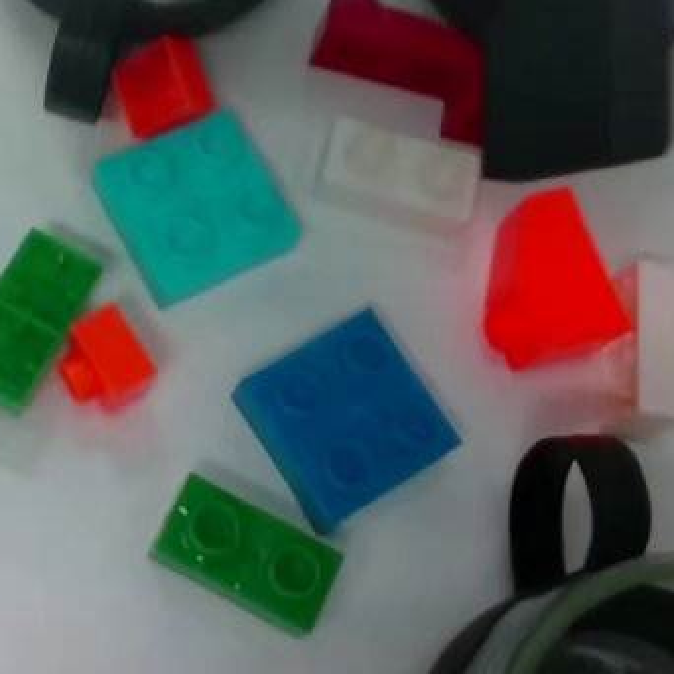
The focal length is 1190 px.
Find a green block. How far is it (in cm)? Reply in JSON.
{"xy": [221, 542], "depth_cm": 21.4}
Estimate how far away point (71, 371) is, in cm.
22.0
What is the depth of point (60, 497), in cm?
22.2
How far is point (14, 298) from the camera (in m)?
0.224
